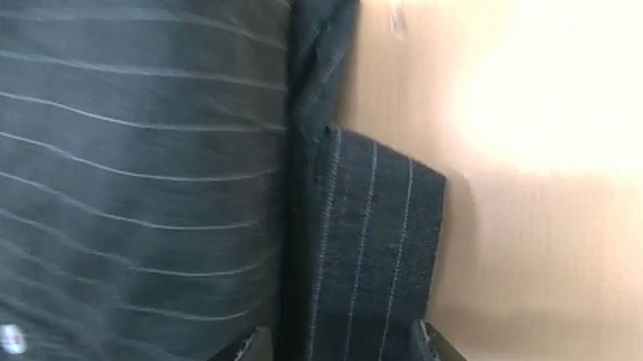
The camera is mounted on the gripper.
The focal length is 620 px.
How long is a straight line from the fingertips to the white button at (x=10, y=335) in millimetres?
157

